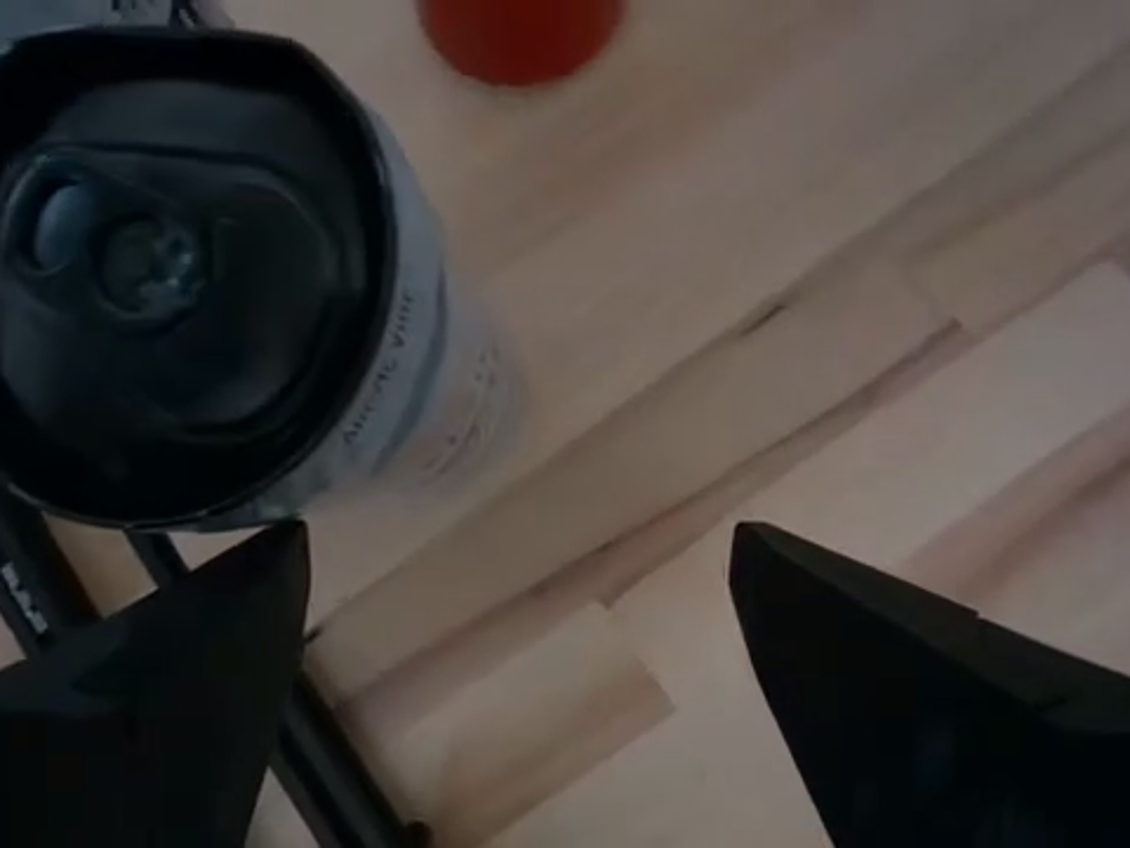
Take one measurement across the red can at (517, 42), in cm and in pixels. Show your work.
Actual span ~ 5.0 cm
Endpoints: (434, 42), (606, 42)
Span in the image = 606 - 434 = 172 px
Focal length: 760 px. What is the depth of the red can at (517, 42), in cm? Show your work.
Distance = focal length * actual span / span in the image = 760 * 5.0 / 172 = 22.1 cm
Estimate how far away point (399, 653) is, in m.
0.271
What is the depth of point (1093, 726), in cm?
5.6
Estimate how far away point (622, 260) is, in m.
0.228
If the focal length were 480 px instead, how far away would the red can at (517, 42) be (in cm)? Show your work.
Distance = focal length * actual span / span in the image = 480 * 5.0 / 172 = 14.0 cm
